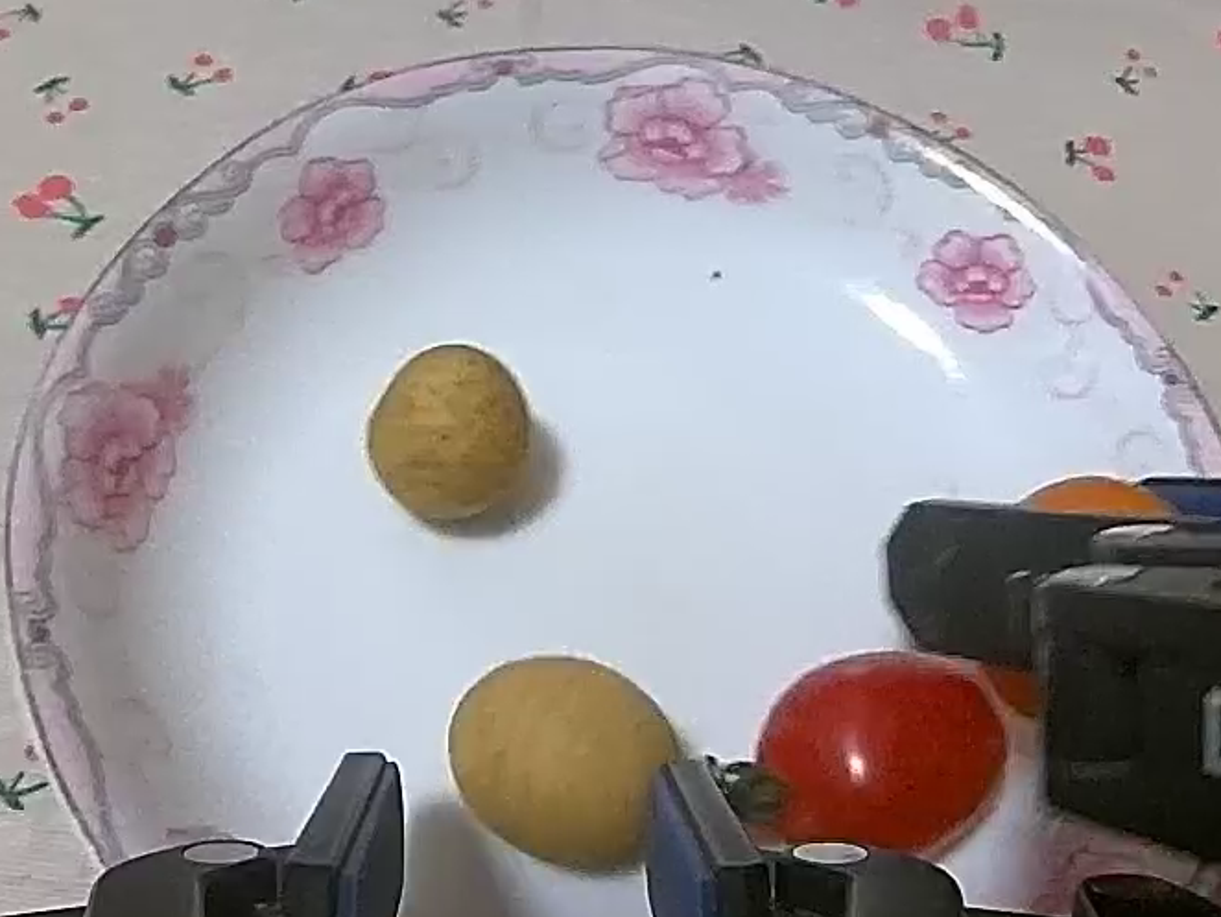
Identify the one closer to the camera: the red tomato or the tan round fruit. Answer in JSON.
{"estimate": "red tomato"}
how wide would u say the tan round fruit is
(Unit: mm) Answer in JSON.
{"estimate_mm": 25}
